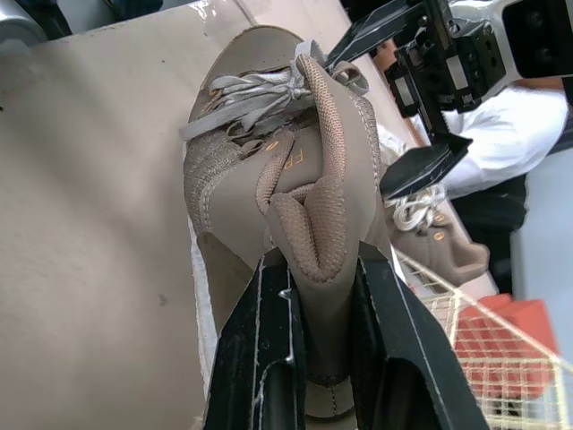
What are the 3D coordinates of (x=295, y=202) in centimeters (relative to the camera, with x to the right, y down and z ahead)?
(0.2, -0.4, 8.6)

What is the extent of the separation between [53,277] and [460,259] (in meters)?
0.406

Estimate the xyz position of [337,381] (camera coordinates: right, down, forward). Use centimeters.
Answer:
(1.2, 3.6, 7.8)

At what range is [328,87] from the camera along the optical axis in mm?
112

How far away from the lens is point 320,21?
0.508m

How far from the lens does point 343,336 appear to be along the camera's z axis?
0.241 ft

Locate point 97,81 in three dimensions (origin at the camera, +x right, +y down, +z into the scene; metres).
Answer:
(-0.128, -0.093, 0.236)

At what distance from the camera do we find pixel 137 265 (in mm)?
223

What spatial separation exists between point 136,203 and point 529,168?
90.3 centimetres

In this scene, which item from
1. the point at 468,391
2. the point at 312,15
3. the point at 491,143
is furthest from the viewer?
the point at 491,143

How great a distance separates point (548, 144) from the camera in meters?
0.799

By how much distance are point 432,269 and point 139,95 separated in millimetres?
336

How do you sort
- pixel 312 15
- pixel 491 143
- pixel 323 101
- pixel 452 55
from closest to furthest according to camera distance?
pixel 323 101, pixel 452 55, pixel 312 15, pixel 491 143

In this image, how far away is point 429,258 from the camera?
1.262ft

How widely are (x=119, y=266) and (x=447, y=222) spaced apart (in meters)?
0.341

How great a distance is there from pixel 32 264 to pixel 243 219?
144mm

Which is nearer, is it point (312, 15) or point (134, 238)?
point (134, 238)

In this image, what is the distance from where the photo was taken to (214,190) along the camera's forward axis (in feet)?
0.413

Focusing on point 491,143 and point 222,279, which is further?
point 491,143

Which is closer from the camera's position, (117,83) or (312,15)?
(117,83)

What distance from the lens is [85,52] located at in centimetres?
23.6

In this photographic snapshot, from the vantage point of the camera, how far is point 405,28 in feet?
0.589

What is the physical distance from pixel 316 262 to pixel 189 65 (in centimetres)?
28.1
